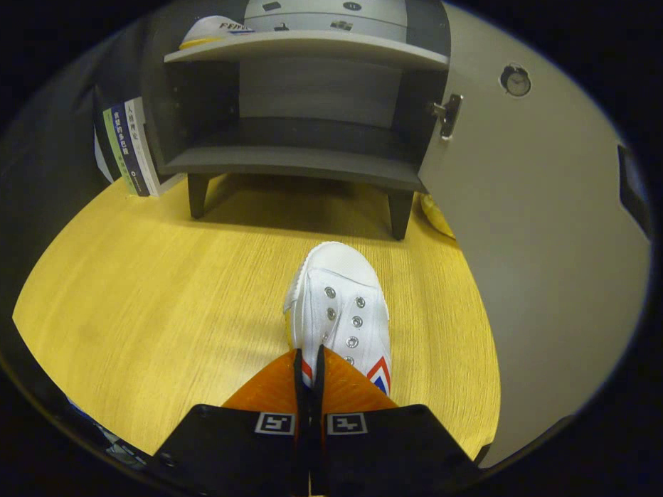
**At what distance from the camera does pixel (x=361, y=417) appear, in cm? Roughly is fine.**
Around 6 cm.

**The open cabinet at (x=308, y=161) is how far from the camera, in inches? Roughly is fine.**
Around 10 in.

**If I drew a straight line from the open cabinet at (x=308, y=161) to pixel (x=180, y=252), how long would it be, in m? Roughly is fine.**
Around 0.22 m.

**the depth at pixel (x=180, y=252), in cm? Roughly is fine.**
Around 28 cm.

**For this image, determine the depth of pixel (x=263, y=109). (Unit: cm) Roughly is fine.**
Around 42 cm.

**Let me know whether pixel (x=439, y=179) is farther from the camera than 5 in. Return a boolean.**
True

